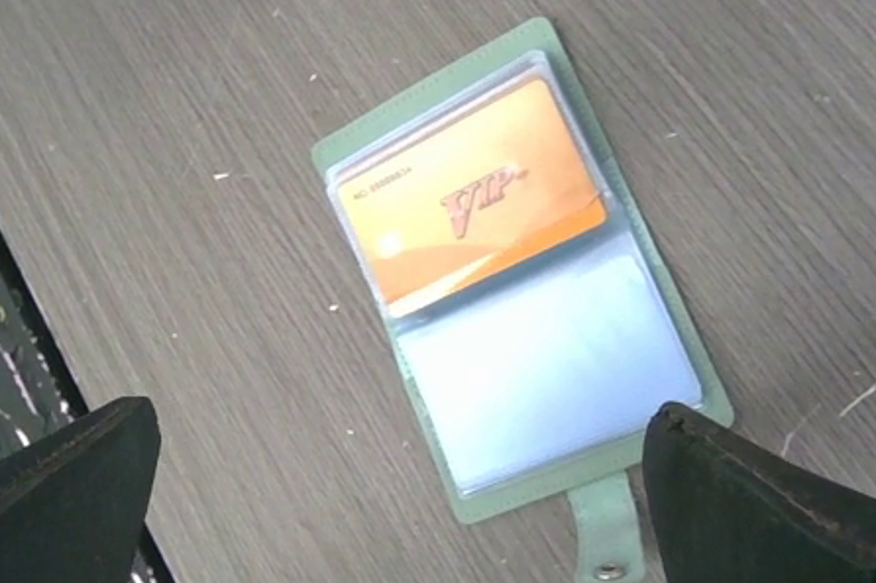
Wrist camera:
What's the camera's distance to the orange credit card? Reply in plain English.
The orange credit card appears at a camera distance of 298 mm.
What's your best estimate of how long the orange credit card is? Reply in plain English.
At full length, the orange credit card measures close to 85 mm.
how wide would u say the orange credit card is
Reply in plain English.
The breadth of the orange credit card is about 55 mm.
